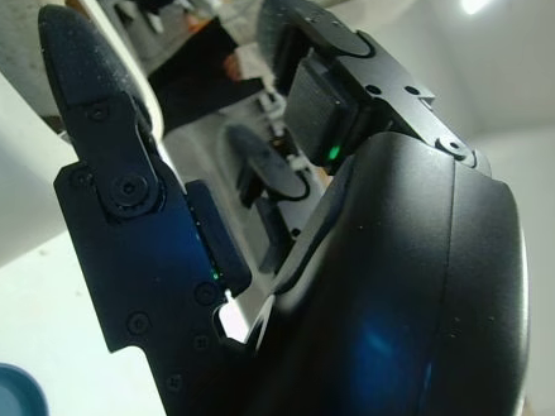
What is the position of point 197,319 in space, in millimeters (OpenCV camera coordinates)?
(-15, 20, 68)

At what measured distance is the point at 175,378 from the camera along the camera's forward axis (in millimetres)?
65

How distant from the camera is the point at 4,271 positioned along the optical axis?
255mm

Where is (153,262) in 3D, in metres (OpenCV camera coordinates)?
(-0.024, 0.010, 0.071)

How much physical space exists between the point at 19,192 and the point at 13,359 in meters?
0.188

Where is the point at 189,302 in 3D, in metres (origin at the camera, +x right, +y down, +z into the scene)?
(-0.016, 0.018, 0.069)

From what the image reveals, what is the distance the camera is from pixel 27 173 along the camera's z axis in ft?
0.357

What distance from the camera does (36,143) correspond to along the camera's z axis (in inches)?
4.42

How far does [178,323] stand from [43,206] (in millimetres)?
77

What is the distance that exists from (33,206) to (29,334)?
0.191 m

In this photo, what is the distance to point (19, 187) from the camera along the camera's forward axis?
4.31 inches

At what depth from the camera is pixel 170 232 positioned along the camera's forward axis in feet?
0.240

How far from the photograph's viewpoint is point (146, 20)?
2587 mm

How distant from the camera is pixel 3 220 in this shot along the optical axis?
11.7 centimetres

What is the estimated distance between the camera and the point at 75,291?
1.002 feet
